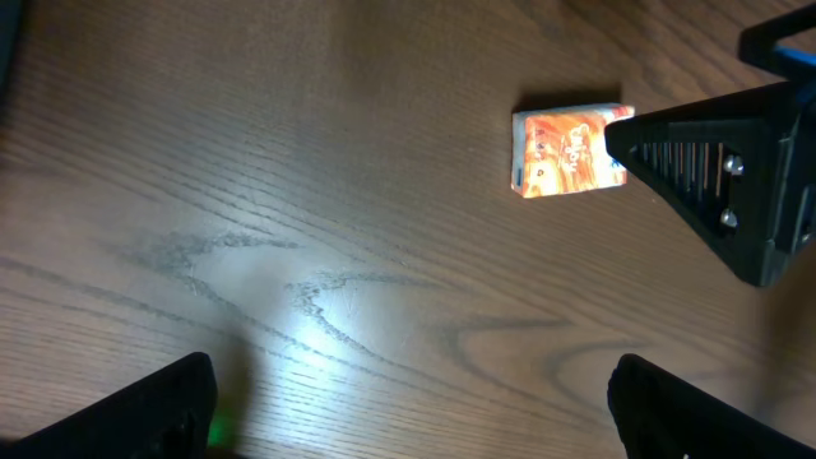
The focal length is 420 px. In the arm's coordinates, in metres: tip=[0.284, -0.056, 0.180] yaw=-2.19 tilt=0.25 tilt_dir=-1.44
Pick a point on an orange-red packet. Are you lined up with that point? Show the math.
Orange-red packet: at (565, 165)
Spot straight below the gripper: (356, 201)
Error right in the image ≈ 0.131 m
Error up in the image ≈ 0.027 m
Image right, in the arm's axes = (cos(yaw), sin(yaw)) = (cos(-2.19), sin(-2.19)) = (-0.580, -0.814)
Image up, in the arm's axes = (-sin(yaw), cos(yaw)) = (0.814, -0.580)
Move = error right × image right + error up × image up = 0.131 × (-0.580, -0.814) + 0.027 × (0.814, -0.580) = (-0.054, -0.122) m
Target = tip + move = (0.284, -0.056) + (-0.054, -0.122) = (0.230, -0.178) m
Distance to move = √((-0.054)² + (-0.122)²) = 0.133 m
Lined up (within 0.02 m)? 0.133 ≥ 0.02, so no
